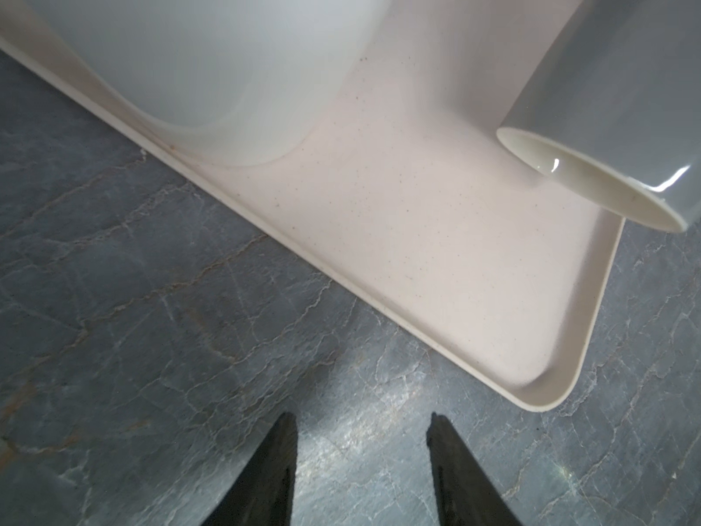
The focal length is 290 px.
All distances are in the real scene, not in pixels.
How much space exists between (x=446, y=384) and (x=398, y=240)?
0.239 feet

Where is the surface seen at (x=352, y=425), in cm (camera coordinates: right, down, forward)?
(0.1, 6.8, 13.2)

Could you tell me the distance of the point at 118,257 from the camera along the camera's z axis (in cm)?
10.8

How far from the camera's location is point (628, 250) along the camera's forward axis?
0.675 feet

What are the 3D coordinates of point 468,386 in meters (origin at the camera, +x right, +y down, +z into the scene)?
(0.062, 0.061, 0.153)

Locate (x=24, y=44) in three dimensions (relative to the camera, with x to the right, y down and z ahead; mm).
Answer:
(-109, -68, 102)

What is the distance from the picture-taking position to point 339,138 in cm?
13.5

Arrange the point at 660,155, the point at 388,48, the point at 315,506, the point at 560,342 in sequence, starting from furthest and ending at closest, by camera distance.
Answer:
the point at 560,342 → the point at 388,48 → the point at 315,506 → the point at 660,155

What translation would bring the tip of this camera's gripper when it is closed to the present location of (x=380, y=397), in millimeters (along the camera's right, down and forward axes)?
(10, 9, 41)

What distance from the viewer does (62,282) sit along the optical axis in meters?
0.103

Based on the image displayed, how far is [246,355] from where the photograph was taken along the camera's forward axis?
120 millimetres

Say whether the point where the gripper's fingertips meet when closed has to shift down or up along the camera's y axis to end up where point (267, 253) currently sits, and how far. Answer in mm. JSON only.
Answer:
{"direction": "up", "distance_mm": 53}

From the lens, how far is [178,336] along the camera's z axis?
0.369ft

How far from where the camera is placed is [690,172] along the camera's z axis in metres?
0.093

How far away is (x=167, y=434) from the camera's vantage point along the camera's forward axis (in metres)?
0.110

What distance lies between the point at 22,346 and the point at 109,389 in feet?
0.092

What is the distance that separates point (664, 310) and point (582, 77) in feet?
0.712

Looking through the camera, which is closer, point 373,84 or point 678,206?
point 678,206

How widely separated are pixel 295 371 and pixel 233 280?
0.043 m

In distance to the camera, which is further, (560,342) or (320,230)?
(560,342)

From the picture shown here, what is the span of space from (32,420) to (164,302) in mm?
49

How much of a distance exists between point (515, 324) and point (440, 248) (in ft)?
0.204

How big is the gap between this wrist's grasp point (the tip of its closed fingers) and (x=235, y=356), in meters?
0.056

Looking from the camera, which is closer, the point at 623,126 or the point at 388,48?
the point at 623,126

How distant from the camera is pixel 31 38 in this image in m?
0.103

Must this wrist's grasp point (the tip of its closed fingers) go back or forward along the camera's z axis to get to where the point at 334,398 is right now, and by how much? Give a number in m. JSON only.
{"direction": "forward", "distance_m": 0.034}

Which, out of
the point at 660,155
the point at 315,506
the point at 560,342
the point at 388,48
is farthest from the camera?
the point at 560,342
